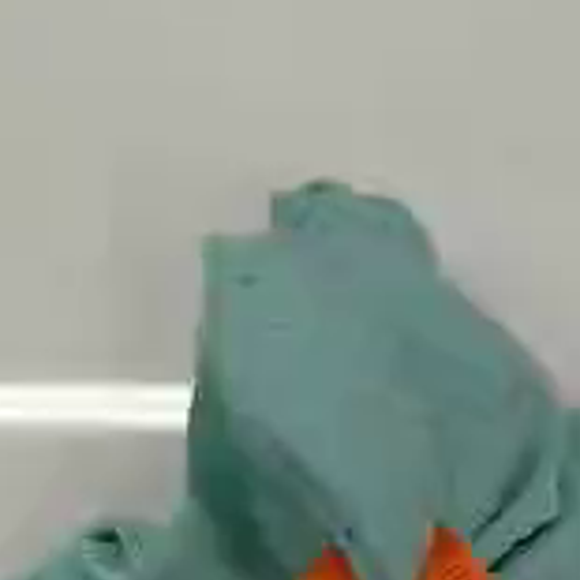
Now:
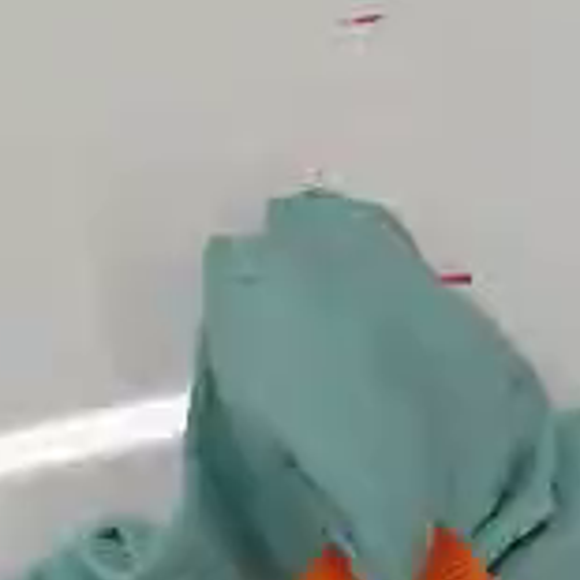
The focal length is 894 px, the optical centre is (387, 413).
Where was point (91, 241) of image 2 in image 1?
out of view
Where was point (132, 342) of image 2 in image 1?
out of view
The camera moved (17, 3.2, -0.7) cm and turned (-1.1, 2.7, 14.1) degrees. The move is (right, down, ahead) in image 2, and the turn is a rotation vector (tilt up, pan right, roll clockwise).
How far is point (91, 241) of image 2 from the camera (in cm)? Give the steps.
Match in image 1: out of view, so can't triangulate
Estimated depth ≈ 27.2 cm
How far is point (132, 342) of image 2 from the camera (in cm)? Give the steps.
Match in image 1: out of view, so can't triangulate
Estimated depth ≈ 26.6 cm
